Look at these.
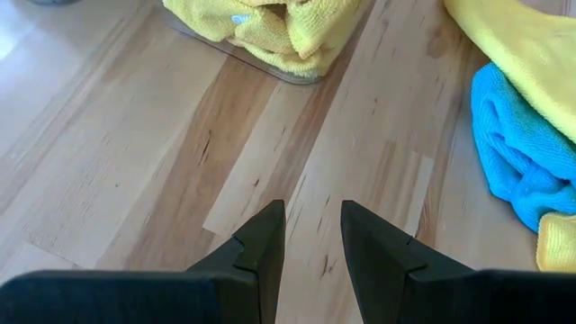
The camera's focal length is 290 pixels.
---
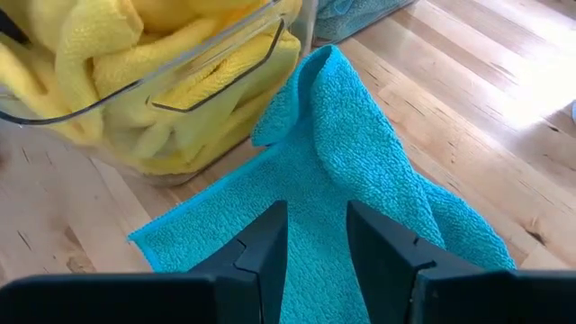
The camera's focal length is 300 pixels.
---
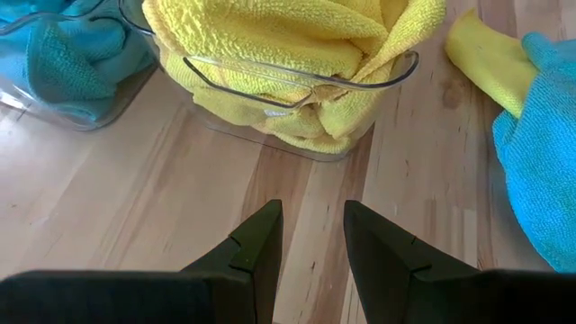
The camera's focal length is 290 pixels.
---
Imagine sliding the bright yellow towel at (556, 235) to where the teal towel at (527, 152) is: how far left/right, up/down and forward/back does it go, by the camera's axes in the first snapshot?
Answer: 1.7 centimeters left, then 5.4 centimeters up, then 0.3 centimeters forward.
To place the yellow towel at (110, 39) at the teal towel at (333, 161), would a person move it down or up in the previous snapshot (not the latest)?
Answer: Down.
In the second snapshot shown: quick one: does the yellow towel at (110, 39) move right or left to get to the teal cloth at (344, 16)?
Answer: Right.
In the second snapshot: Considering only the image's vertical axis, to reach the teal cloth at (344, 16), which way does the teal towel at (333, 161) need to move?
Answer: Up.
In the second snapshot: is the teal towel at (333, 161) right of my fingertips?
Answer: Yes.
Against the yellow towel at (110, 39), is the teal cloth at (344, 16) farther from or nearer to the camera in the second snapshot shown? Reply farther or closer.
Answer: Farther.
